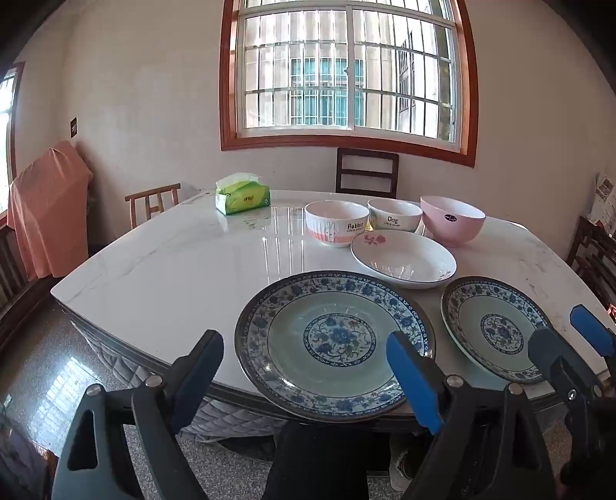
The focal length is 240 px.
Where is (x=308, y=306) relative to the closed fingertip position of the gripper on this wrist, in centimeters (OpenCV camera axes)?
(0.6, 1.2, 14.1)

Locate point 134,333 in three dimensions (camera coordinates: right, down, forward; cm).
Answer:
(-20.9, 8.4, 23.0)

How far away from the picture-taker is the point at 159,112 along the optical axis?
1165mm

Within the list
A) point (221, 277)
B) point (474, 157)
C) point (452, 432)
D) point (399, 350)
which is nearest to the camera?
point (452, 432)

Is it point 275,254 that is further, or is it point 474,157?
point 474,157

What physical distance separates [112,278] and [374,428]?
462 mm

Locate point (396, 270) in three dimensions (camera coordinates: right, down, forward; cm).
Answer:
(14.6, 0.7, 35.1)

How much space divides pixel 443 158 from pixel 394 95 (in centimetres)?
51.4

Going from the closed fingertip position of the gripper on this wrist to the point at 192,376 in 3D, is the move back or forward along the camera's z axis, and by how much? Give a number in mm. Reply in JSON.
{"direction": "back", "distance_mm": 57}

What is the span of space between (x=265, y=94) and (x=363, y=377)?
163.4 cm

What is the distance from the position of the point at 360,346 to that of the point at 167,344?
210mm

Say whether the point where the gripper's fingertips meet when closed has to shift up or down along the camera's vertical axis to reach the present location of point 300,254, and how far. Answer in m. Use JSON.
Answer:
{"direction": "up", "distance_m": 0.054}

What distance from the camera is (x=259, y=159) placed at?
4.210 ft

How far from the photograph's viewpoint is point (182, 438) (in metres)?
0.636

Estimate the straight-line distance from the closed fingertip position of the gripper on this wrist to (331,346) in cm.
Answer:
10.9

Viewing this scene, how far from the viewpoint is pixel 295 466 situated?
0.213 meters

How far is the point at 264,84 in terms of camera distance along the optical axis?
119.4 centimetres

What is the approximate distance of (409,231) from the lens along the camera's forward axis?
1.376 feet

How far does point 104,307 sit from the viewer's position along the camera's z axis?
0.264m

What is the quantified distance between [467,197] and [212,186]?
64.32 inches

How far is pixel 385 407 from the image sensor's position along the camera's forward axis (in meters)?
0.152

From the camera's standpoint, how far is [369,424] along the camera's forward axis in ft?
0.533

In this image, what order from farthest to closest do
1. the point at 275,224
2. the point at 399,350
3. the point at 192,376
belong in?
1. the point at 275,224
2. the point at 399,350
3. the point at 192,376

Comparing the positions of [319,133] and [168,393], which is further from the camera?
[319,133]

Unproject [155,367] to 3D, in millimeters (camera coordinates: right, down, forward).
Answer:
(-163, 112, 205)

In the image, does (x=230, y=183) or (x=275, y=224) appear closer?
(x=275, y=224)

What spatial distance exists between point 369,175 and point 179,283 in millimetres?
1171
